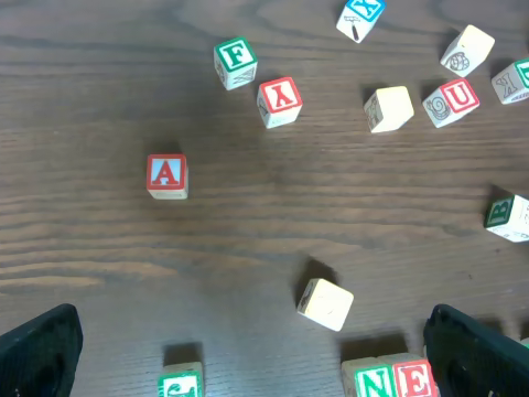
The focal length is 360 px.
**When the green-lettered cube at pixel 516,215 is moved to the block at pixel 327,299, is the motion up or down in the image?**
down

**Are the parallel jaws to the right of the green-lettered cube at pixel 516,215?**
No.

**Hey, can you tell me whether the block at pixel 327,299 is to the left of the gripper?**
No.

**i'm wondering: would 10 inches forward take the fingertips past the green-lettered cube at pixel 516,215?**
Yes.

